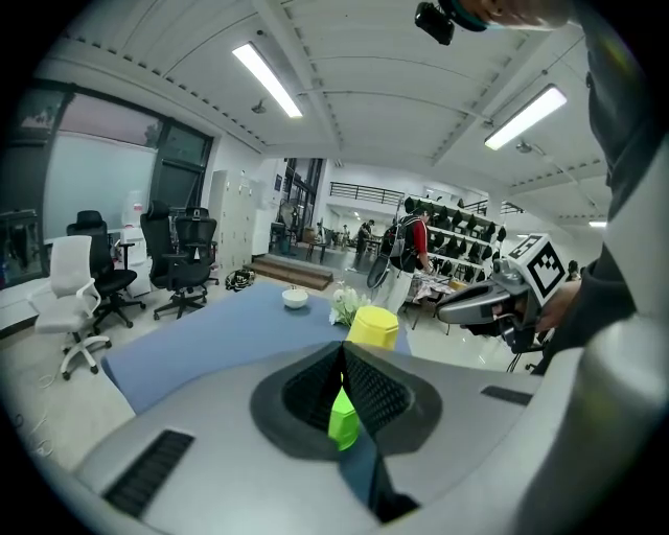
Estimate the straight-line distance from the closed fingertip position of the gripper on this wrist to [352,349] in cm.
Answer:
1.5

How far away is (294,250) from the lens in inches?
172.93

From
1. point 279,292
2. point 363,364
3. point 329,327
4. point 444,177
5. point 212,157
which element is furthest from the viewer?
point 444,177

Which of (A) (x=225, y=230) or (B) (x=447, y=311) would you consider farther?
(A) (x=225, y=230)

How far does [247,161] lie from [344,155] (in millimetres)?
2138

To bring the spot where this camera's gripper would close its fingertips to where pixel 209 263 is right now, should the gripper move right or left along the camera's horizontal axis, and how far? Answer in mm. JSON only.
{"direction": "left", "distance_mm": 1719}

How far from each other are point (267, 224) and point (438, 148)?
390.2 cm

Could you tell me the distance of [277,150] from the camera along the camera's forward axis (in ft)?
10.211

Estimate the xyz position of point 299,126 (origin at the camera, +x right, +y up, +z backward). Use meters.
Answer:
(-0.720, 2.587, -2.317)

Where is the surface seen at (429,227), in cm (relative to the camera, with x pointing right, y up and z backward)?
(142.5, 61.5, -224.8)

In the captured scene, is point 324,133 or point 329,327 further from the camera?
point 324,133

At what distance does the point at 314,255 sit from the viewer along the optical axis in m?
4.254

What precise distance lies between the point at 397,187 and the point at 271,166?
358.8 centimetres

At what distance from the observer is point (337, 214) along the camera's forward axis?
470.9 centimetres

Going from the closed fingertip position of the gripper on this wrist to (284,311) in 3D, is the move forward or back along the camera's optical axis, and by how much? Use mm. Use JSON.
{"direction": "forward", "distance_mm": 446}

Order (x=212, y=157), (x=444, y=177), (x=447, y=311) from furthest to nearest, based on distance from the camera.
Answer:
(x=444, y=177) > (x=212, y=157) > (x=447, y=311)

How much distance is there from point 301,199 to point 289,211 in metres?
0.684

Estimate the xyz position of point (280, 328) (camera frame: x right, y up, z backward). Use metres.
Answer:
(-0.179, -0.194, -0.456)

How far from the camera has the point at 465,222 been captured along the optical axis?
7.328 feet

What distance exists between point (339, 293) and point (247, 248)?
314.6cm

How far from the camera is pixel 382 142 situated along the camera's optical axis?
8.165 ft

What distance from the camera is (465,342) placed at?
174.4 centimetres

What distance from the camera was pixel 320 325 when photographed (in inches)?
20.46

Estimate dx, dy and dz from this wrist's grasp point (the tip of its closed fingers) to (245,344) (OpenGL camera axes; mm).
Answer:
(-252, -152, -244)

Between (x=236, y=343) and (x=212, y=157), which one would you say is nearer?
(x=236, y=343)

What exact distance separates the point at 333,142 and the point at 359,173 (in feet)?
6.318

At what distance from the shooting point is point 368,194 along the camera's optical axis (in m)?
4.353
